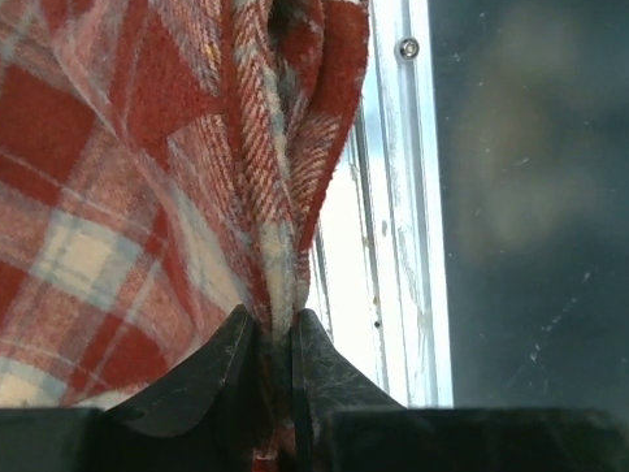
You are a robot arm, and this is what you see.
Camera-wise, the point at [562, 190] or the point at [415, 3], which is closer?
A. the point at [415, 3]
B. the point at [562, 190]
A. the point at [415, 3]
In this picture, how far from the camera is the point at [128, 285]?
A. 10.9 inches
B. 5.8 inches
A. 10.9 inches
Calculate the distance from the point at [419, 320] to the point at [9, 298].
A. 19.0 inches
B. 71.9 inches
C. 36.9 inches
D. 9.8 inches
D. 9.8 inches
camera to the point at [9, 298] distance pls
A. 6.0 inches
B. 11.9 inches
B. 11.9 inches
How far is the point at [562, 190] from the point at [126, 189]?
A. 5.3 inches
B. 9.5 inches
B. 9.5 inches
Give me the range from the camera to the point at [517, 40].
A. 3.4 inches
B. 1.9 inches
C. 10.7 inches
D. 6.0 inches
C. 10.7 inches
